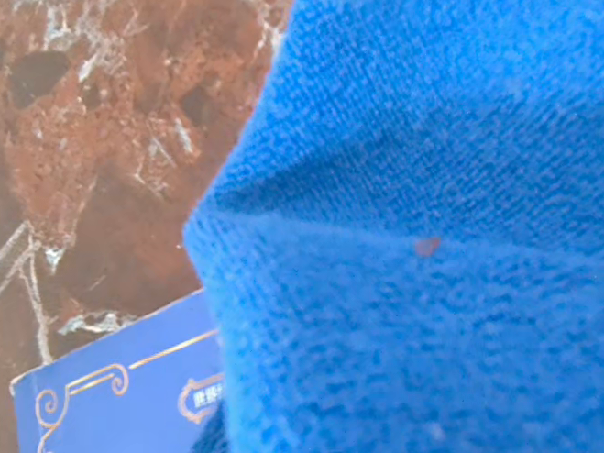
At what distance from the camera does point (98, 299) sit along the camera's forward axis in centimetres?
17.6

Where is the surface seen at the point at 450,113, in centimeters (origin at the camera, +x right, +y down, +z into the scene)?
(2.3, -1.6, 9.6)

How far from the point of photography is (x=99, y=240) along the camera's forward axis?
17.9cm

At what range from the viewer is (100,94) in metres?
0.188

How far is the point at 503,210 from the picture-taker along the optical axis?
8.7 centimetres

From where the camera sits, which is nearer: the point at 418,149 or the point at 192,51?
the point at 418,149

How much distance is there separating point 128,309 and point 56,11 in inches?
3.43

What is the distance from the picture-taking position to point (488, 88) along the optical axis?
0.307 ft

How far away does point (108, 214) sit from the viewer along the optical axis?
178mm

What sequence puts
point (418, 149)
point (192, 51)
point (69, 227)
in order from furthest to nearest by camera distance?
point (69, 227) → point (192, 51) → point (418, 149)

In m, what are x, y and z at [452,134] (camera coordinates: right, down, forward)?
(0.023, -0.013, 0.095)

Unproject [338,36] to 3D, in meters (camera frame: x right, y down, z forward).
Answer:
(0.007, -0.029, 0.110)

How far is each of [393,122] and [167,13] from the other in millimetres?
92

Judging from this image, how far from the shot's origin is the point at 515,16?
9.4 cm

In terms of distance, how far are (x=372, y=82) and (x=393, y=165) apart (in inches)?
0.55

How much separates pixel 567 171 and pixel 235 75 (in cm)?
9.1

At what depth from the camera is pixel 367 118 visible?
10.3 centimetres

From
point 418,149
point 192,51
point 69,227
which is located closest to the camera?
point 418,149

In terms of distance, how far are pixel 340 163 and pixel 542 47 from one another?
0.116 feet

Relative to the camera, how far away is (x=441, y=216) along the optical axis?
0.092m

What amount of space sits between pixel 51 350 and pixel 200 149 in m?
0.071
